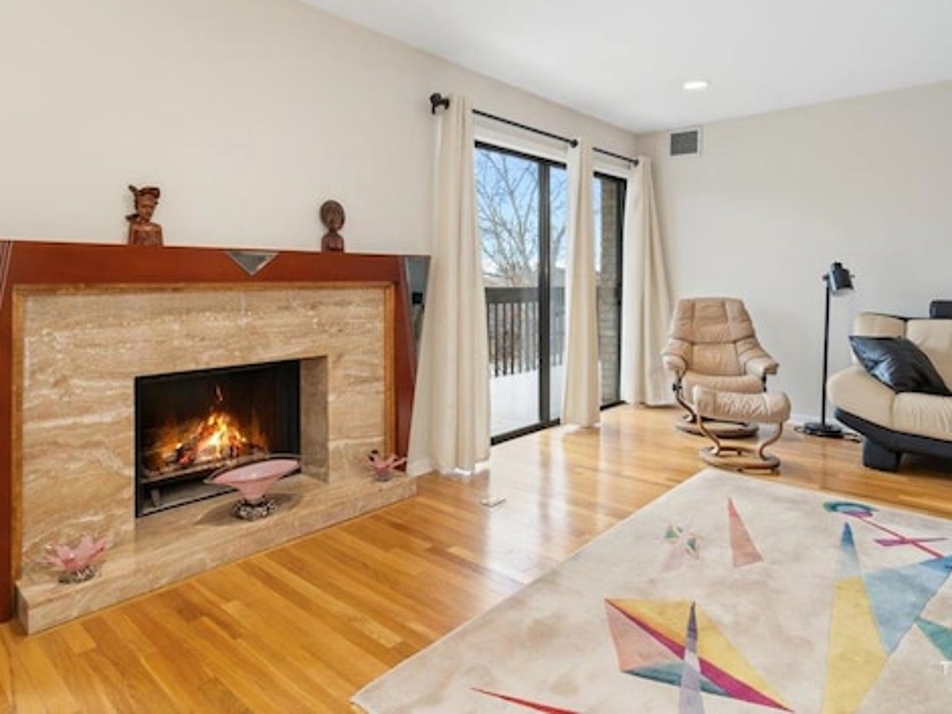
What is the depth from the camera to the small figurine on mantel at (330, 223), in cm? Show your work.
Edges: (332, 199), (332, 252)
Physical span parallel to the image plane ≈ 27.0 cm
Span in the image = 252 - 199 = 53 px
Focal length ≈ 610 px
Depth = focal length * physical span / span in the image = 610 * 27.0 / 53 = 310.8 cm
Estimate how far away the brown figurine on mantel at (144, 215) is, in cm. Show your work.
Edges: (145, 186), (144, 245)
Physical span parallel to the image plane ≈ 23.8 cm
Span in the image = sqrt((145 - 144)^2 + (245 - 186)^2) = 59 px
Depth = focal length * physical span / span in the image = 610 * 23.8 / 59 = 246.1 cm
